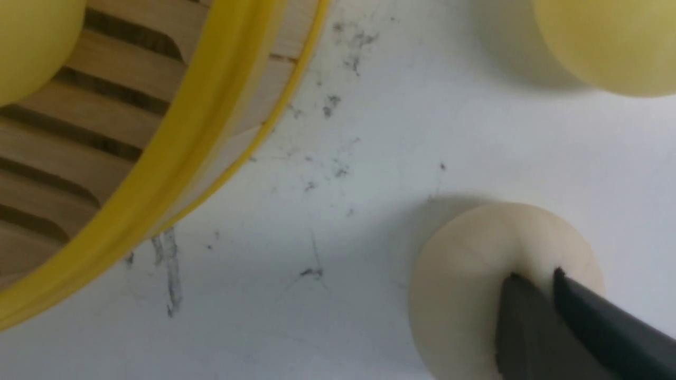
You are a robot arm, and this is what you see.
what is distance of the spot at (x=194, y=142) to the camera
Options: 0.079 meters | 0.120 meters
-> 0.079 meters
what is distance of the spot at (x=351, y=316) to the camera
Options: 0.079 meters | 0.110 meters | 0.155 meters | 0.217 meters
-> 0.155 meters
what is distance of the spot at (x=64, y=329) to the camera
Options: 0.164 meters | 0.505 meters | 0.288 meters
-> 0.164 meters
